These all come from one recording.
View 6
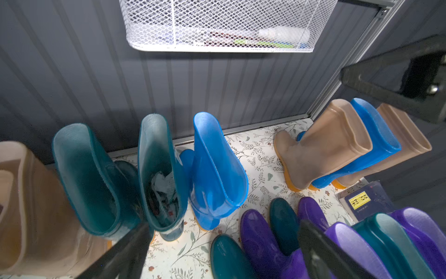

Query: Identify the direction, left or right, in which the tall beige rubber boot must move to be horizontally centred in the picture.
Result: Left.
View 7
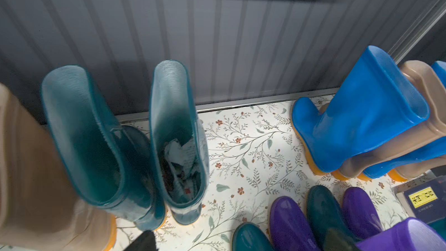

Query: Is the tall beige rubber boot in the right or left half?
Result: Left.
